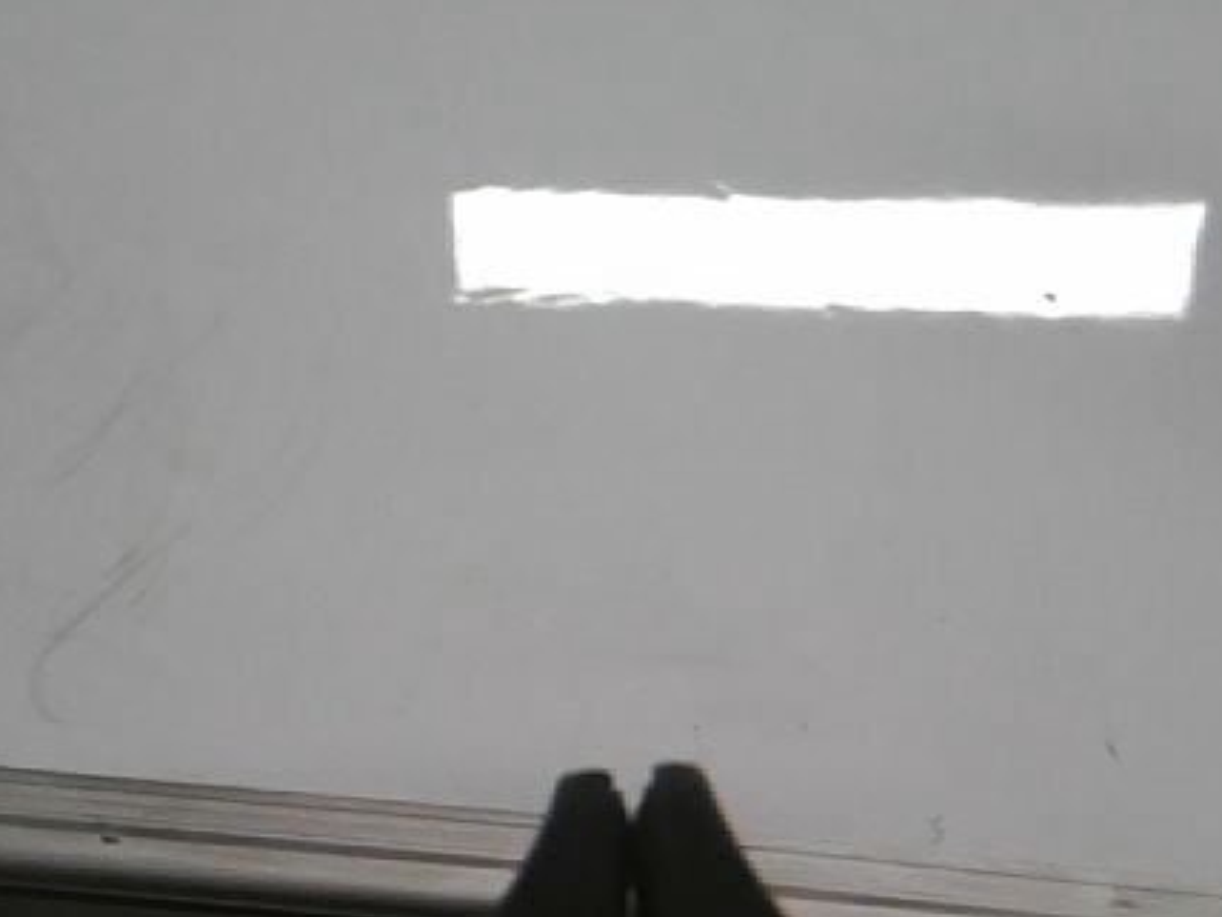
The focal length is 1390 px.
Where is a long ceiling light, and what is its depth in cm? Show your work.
Pixel: (826, 252)
Edge pixels: (451, 244), (1193, 263)
Span in pixels = sqrt((1193 - 451)^2 + (263 - 244)^2) = 742 px
Physical span ≈ 16.3 cm
Depth = focal length * physical span / span in pixels = 1390 * 16.3 / 742 = 30.5 cm
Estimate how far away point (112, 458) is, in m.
0.304
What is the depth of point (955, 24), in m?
0.326
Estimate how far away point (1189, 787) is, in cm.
27.1
